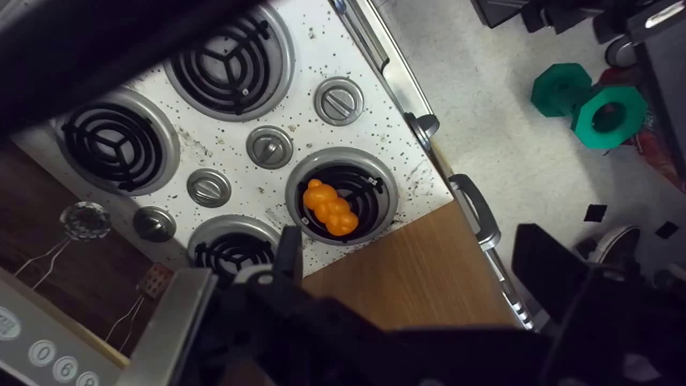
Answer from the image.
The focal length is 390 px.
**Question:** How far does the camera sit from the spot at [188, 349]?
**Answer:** About 8.6 centimetres.

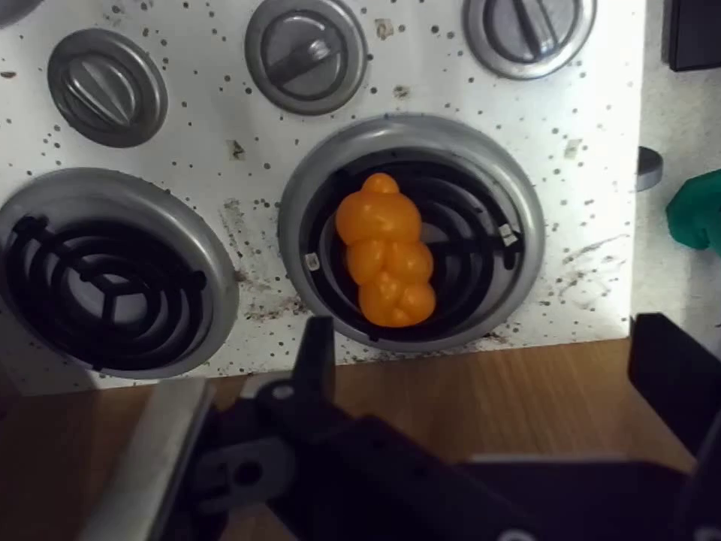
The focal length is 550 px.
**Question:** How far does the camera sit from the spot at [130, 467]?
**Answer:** About 9.3 centimetres.

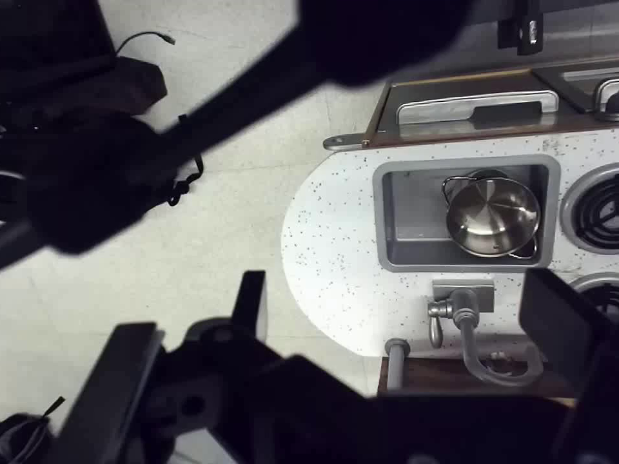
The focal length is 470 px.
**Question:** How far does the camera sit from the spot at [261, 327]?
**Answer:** About 13.3 centimetres.

